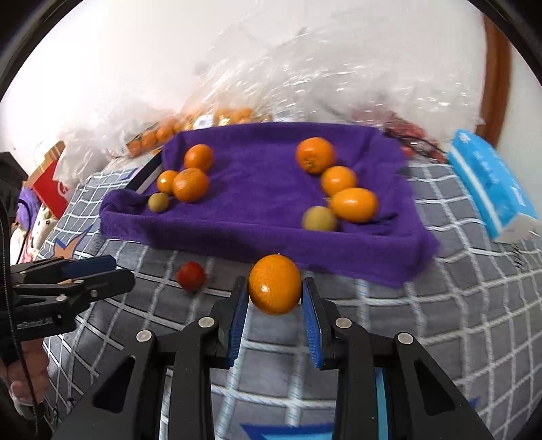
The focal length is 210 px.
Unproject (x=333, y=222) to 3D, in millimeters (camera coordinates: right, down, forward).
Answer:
(47, -7, 164)

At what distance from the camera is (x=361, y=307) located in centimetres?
13.3

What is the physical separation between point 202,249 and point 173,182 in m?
0.10

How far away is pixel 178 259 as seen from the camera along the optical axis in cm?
18.1

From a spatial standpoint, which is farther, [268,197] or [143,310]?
[268,197]

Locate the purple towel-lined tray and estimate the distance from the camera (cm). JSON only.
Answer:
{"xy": [257, 237], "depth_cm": 15.0}

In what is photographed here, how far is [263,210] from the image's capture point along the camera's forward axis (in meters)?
0.21

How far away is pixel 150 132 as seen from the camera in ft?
1.20

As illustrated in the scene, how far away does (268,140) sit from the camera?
28.7cm

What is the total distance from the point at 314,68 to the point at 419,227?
0.26m

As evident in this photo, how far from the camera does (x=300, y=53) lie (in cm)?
23.8

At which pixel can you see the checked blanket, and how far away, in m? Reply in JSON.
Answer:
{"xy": [440, 304], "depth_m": 0.115}

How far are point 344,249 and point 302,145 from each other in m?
0.14

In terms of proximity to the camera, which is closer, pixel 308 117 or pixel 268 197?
pixel 268 197

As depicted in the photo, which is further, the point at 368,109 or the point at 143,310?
the point at 368,109

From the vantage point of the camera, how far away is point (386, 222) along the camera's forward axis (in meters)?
0.17

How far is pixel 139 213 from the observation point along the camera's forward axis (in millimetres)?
230

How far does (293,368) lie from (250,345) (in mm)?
34

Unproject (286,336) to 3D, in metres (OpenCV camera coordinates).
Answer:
(0.008, 0.072, 0.129)
